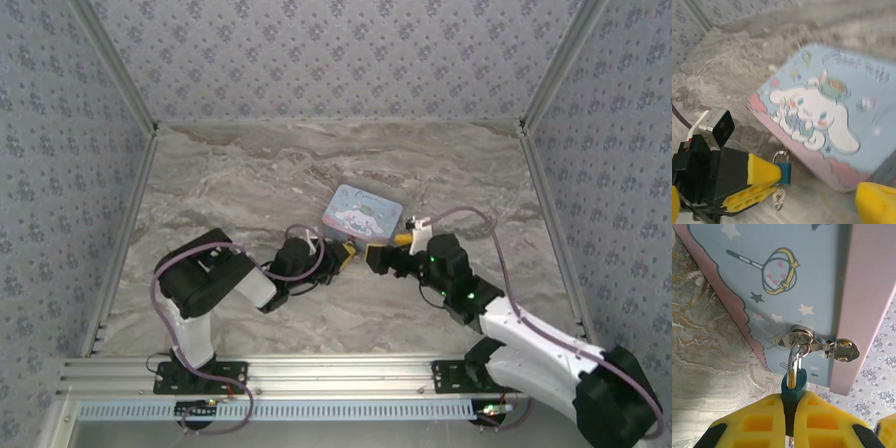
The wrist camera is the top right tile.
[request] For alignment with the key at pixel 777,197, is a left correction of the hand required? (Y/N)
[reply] N
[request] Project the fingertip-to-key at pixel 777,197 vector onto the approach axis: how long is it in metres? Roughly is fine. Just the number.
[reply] 0.08
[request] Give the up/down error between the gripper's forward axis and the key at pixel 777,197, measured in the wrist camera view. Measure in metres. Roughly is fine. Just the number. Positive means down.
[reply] 0.09
